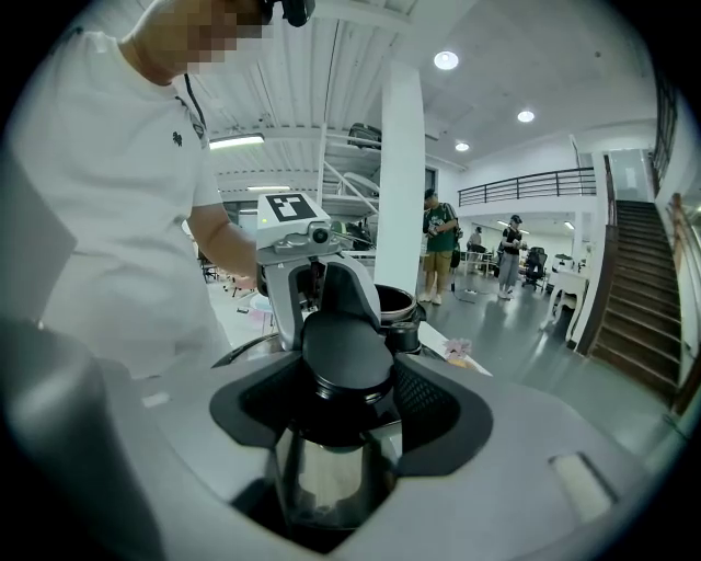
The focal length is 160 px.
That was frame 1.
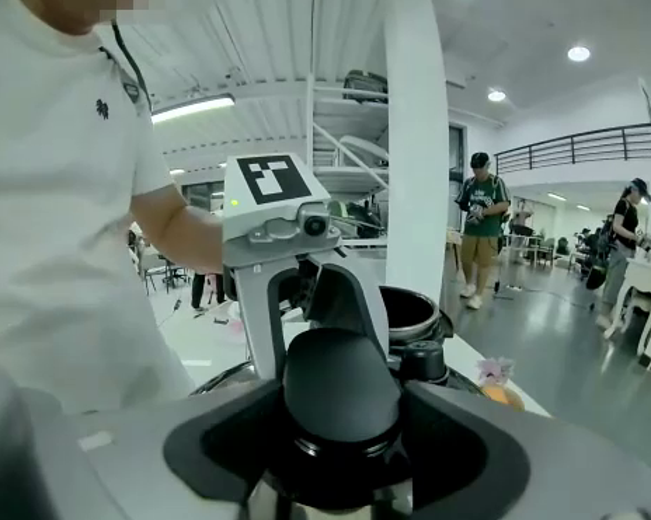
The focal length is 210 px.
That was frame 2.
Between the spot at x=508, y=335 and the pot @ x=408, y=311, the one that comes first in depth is the pot @ x=408, y=311.
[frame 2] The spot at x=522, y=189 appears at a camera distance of 5.11 meters.
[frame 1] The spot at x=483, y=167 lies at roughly 4.96 meters from the camera.
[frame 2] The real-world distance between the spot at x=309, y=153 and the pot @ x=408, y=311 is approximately 1.04 meters.
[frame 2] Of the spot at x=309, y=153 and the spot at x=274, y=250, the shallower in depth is the spot at x=274, y=250.
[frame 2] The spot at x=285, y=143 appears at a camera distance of 4.44 meters.
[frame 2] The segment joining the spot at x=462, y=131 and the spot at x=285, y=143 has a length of 5.68 meters.
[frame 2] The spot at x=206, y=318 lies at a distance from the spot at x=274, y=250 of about 2.97 meters.
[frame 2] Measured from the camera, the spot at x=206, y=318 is 2.59 meters away.
